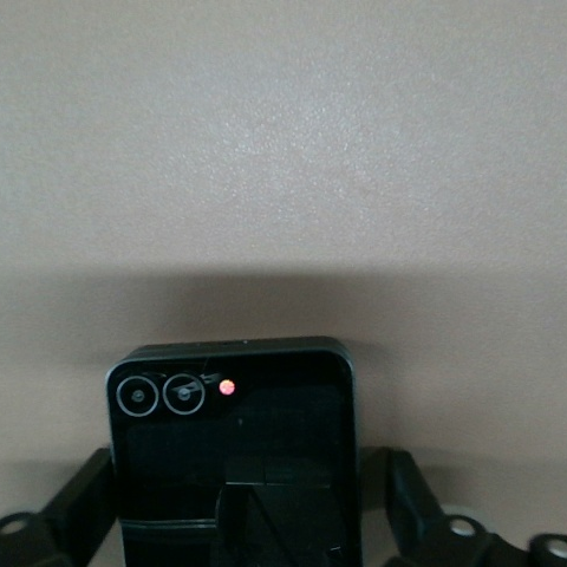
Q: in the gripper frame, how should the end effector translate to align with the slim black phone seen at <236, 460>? left 0 centimetres, up 2 centimetres
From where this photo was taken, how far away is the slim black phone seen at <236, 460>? about 13 centimetres
